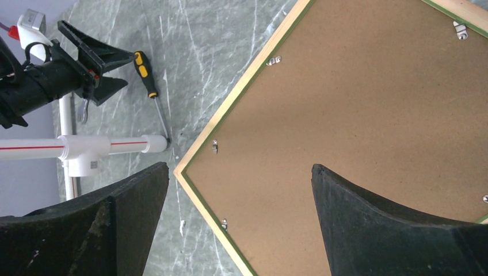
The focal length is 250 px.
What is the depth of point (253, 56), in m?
0.392
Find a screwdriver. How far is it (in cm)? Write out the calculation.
Position in the image: (141, 61)
Edge pixels: (137, 50), (168, 143)
Size in the image = √((168 − 137)² + (143 − 50)²) = 98 px
Real size ≈ 19.5 cm
Distance from the camera = focal length × real size ÷ size in the image = 250 × 19.5 ÷ 98 = 49.7 cm
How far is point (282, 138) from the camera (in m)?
0.362
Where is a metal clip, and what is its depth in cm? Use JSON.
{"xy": [461, 31], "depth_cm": 25.5}
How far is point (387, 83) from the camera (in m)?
0.292
